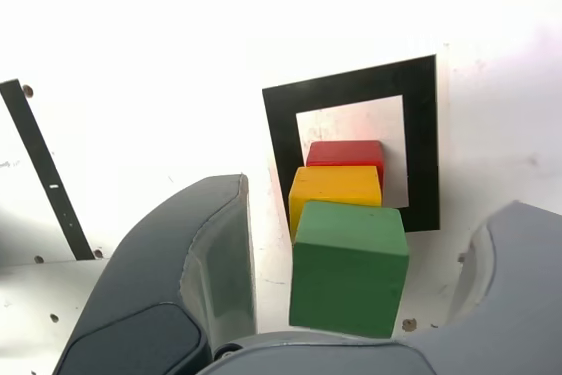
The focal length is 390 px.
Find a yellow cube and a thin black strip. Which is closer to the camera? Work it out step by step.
Yellow cube: at (347, 184), depth: about 18.3 cm
Thin black strip: at (11, 91), depth: about 28.1 cm
Depths: 18.3 < 28.1
Closer: yellow cube
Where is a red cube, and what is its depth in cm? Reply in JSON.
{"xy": [327, 153], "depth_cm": 21.9}
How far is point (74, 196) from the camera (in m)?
0.31
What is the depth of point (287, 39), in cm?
22.3
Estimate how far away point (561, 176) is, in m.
0.22
